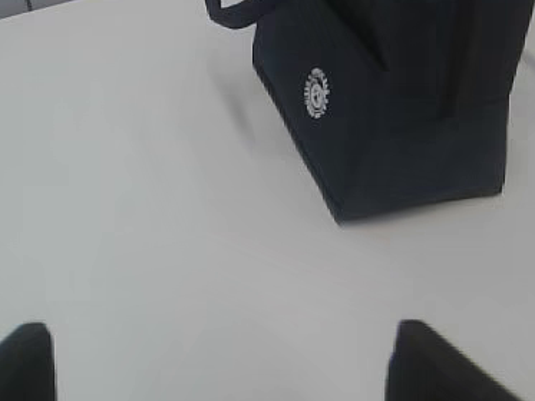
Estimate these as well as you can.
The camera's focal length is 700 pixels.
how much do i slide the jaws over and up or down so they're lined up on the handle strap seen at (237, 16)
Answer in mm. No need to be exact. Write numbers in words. Fourteen millimetres right, fifteen millimetres up.
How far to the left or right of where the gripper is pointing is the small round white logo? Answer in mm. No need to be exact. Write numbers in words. Sixty-one millimetres right.
